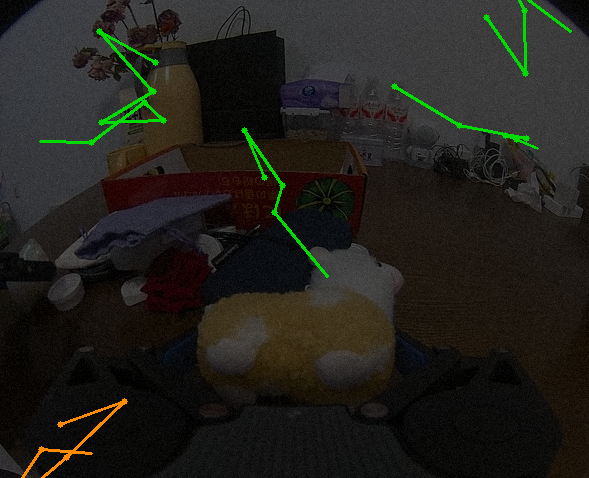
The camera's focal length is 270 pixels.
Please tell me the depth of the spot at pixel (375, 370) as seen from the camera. 3.5 inches.
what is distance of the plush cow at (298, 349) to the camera 3.5 inches.
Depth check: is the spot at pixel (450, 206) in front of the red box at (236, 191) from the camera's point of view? No.
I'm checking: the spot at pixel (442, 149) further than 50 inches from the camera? No.
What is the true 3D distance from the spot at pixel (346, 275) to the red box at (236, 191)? 6.7 inches.
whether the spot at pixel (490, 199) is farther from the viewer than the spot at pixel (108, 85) No.
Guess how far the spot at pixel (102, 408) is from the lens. 1.8 inches.
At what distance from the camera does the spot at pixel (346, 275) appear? 6.1 inches.
